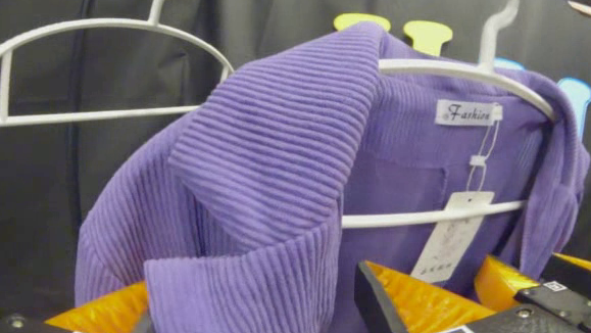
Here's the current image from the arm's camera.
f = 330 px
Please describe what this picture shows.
A purple ribbed garment hangs on a white hanger against a dark backdrop, with an empty white hanger beside it and orange and black gripper parts along the lower edge.

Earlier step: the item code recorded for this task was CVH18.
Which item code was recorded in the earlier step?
The code was CVH18.

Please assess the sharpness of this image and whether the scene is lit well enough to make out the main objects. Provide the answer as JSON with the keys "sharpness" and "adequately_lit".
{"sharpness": "slightly soft", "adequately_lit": true}

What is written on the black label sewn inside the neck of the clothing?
The label inside the neck is white rather than black, and it reads "Fashion".

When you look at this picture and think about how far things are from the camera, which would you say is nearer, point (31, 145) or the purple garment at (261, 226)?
the purple garment at (261, 226)

